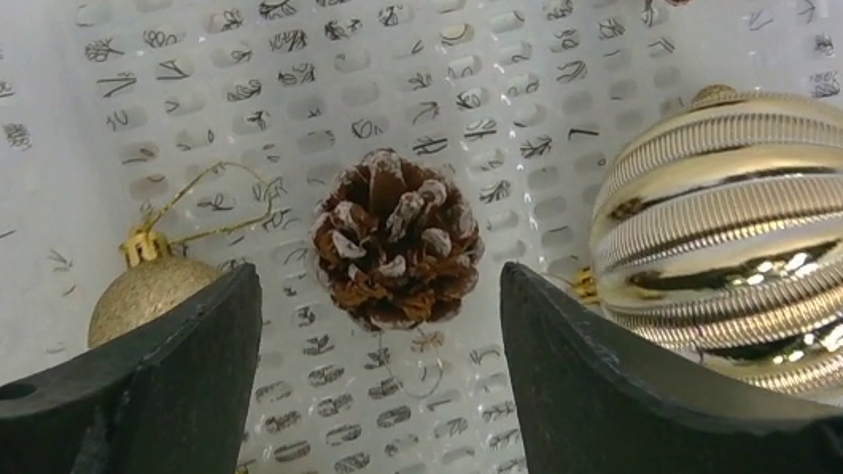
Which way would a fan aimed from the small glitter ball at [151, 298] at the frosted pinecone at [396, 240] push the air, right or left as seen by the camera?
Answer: right
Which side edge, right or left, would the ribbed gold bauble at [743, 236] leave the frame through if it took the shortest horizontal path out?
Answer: right
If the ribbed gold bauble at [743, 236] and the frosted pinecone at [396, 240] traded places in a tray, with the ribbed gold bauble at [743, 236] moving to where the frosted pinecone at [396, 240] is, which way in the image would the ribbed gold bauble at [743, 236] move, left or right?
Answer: left
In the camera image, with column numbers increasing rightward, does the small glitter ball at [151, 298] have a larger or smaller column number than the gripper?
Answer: smaller
